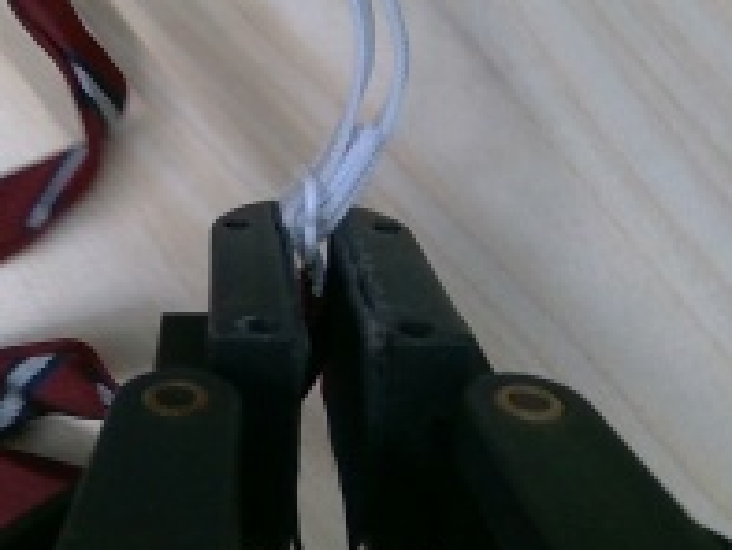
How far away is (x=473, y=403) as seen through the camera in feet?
0.238

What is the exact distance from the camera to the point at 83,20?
5.84 inches

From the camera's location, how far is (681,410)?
0.167 m

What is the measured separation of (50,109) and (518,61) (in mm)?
91

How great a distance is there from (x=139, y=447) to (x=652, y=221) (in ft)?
0.413

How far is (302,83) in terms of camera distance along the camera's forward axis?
6.07 inches

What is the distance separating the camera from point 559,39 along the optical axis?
0.524ft

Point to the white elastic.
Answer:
(366, 76)

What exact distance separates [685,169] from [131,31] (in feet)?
0.358

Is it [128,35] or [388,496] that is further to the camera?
[128,35]

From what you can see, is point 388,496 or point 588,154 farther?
point 588,154

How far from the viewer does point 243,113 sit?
6.03 inches

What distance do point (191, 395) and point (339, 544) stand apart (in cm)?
9.7

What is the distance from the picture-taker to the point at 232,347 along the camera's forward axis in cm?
7.5

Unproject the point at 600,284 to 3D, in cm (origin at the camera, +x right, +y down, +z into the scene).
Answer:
(4.3, 0.1, 16.4)

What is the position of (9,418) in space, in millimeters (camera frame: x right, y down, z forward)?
(-67, 27, 146)

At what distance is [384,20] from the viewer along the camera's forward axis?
156 millimetres

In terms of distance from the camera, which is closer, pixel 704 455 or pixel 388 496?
pixel 388 496
